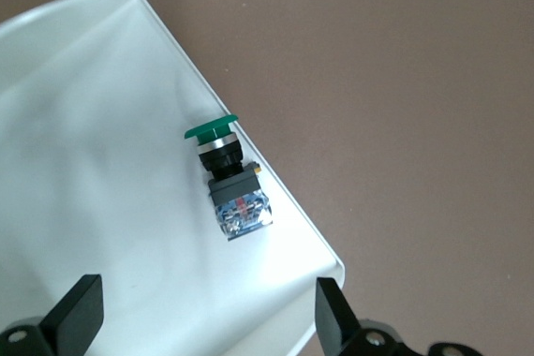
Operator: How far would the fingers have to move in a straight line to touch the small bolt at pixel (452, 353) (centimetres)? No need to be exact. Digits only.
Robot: 10
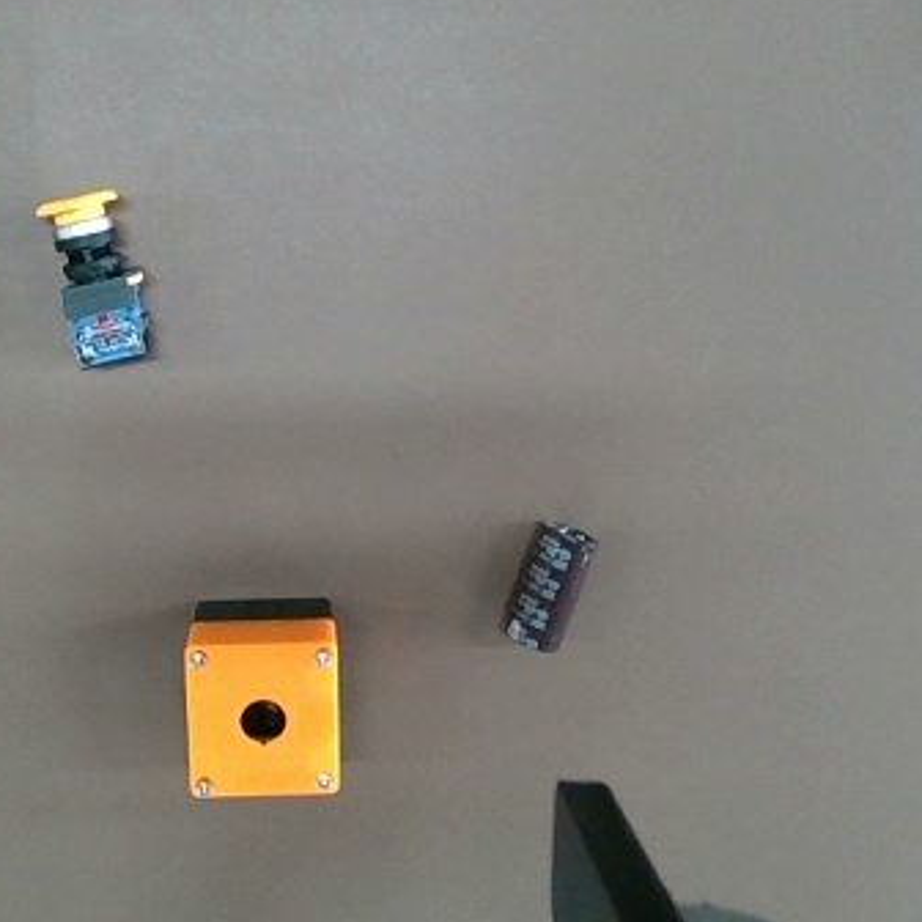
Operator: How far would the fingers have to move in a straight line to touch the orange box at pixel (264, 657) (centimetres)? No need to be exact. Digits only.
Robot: 34
